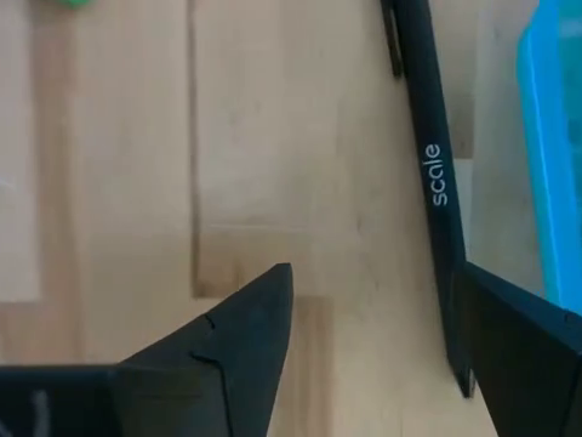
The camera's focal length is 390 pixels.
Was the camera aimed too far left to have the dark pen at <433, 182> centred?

yes

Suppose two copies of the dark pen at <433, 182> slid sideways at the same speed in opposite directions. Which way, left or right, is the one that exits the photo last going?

left

